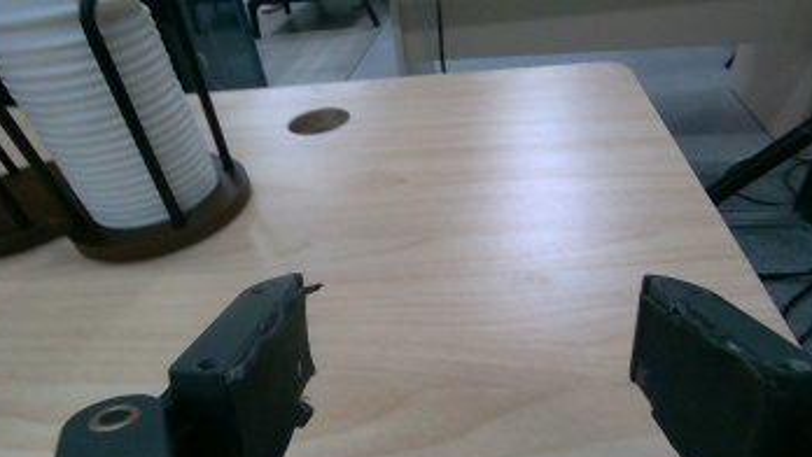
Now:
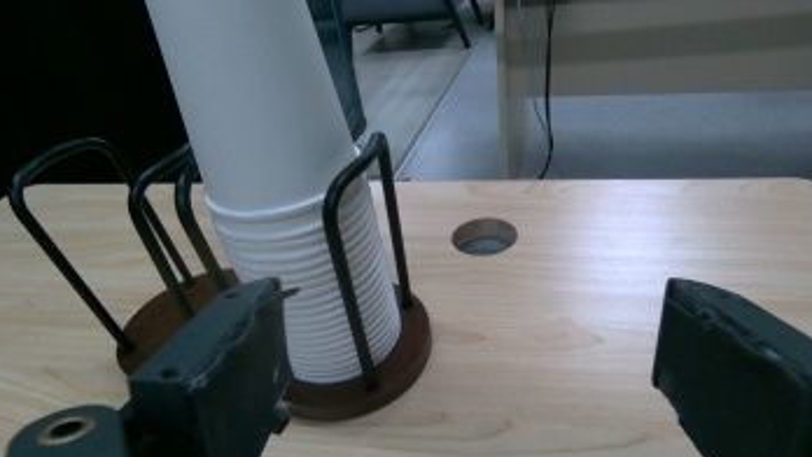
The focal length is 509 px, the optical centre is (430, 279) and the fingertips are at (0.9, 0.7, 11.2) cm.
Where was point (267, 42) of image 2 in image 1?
out of view
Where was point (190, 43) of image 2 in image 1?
out of view
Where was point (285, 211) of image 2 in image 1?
[40, 18]
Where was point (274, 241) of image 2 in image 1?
[35, 52]
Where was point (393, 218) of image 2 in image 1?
[200, 84]
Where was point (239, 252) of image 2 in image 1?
[9, 71]
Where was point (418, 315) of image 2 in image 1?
[238, 174]
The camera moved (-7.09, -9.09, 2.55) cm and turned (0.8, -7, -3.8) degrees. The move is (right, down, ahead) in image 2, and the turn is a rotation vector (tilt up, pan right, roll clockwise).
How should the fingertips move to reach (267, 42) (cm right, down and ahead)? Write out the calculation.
Same point in image 1: out of view, so can't triangulate
Estimated depth ≈ 18.2 cm
Right of the camera = (x − centre x) × depth / focal length = (267 − 430) × 18.2 / 509 = -5.8 cm
Down from the camera = (y − centre y) × depth / focal length = (42 − 279) × 18.2 / 509 = -8.5 cm
Offset = (right, down, depth) − fingertips = (-5.8, -8.5, 18.2) − (0.9, 0.7, 11.2) = (-6.7, -9.2, 7.0) cm
Between the fingers? no
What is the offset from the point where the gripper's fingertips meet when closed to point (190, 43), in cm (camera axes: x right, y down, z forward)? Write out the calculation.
Same point in image 1: out of view, so can't triangulate
Estimated depth ≈ 18.1 cm
Right of the camera = (x − centre x) × depth / focal length = (190 − 430) × 18.1 / 509 = -8.5 cm
Down from the camera = (y − centre y) × depth / focal length = (43 − 279) × 18.1 / 509 = -8.4 cm
Offset = (right, down, depth) − fingertips = (-8.5, -8.4, 18.1) − (0.9, 0.7, 11.2) = (-9.4, -9.1, 6.9) cm
Between the fingers? no
